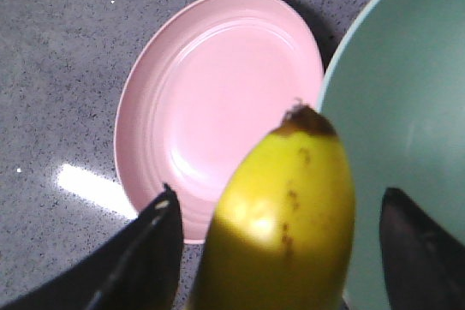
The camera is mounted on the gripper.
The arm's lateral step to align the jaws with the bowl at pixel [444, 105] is 9.3 cm right.
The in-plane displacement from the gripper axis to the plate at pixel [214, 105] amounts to 4.7 cm left and 4.8 cm down.
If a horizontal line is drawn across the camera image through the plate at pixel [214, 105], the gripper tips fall below it.
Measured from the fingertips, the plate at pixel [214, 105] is 22.8 cm away.
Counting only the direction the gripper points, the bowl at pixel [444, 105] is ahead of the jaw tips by 11.5 cm.
